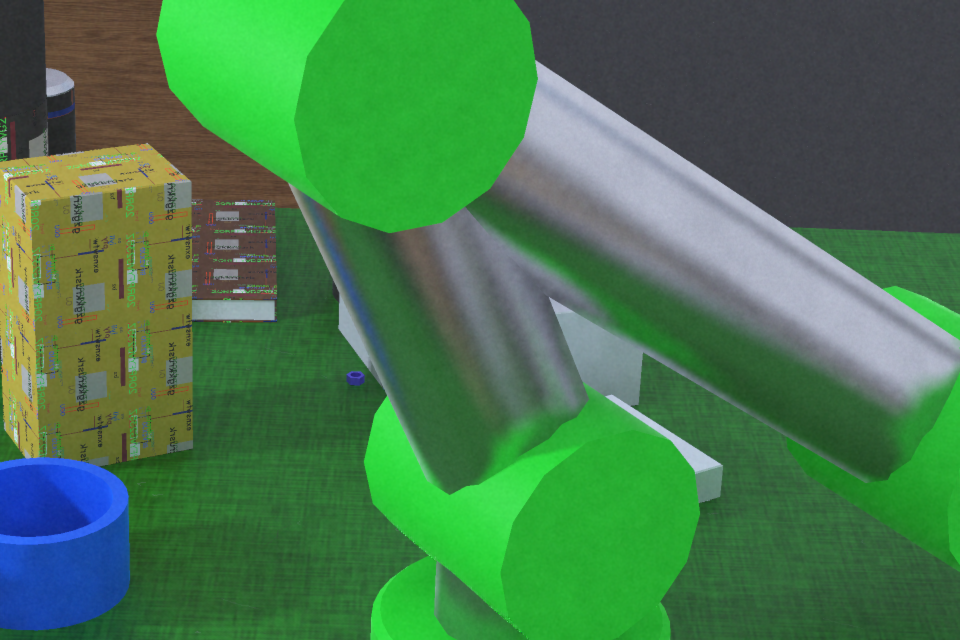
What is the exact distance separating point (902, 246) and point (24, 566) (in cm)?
77.2

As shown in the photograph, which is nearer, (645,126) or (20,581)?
(20,581)

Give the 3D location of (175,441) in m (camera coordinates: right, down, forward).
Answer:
(-0.173, 0.069, 1.293)

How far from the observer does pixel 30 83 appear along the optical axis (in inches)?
53.07

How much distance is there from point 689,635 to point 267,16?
0.429 meters

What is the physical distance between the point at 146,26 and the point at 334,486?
149.0 cm

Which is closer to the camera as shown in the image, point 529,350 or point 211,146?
point 529,350

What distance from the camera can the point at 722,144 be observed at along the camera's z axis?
3.832 meters

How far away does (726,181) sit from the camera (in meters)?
3.667

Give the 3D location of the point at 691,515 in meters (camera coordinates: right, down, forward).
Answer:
(0.096, 0.089, 1.040)

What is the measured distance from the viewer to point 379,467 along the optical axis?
3.498 ft

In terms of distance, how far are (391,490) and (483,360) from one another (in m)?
0.123

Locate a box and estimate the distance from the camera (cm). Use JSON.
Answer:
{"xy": [96, 305], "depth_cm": 123.6}

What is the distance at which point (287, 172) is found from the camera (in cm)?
88.4

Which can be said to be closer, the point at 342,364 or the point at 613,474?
the point at 613,474

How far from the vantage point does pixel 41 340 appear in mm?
1228

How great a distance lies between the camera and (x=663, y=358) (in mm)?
1018

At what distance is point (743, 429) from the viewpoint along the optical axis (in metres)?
1.357
